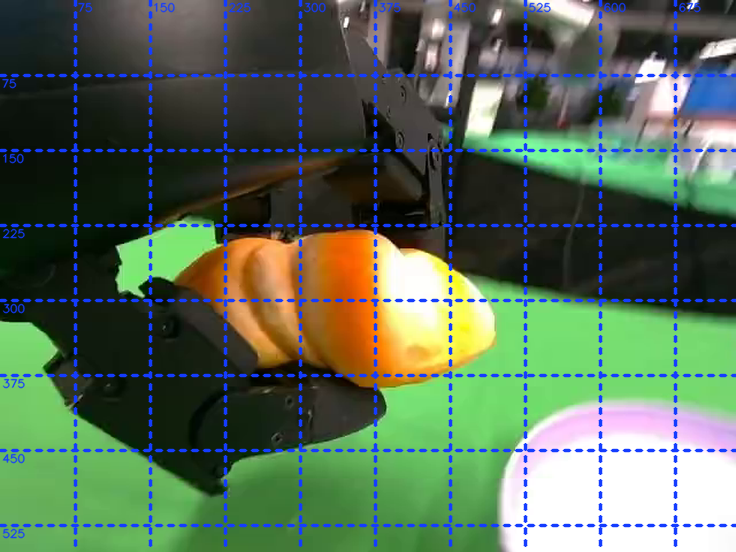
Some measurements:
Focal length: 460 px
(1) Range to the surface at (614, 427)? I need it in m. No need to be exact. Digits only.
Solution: 0.23
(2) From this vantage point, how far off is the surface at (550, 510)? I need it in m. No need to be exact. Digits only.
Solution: 0.19
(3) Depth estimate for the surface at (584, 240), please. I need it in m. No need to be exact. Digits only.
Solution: 0.81
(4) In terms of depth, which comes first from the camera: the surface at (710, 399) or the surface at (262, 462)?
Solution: surface at (262, 462)
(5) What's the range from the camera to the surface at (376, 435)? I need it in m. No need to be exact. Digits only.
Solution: 0.23
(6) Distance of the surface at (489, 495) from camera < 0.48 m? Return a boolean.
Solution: true
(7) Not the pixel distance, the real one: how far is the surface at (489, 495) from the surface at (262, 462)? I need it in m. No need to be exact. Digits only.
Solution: 0.10
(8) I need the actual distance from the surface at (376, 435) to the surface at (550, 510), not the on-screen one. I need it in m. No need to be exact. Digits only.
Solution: 0.09
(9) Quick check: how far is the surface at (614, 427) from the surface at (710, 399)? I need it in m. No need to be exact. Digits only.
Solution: 0.11
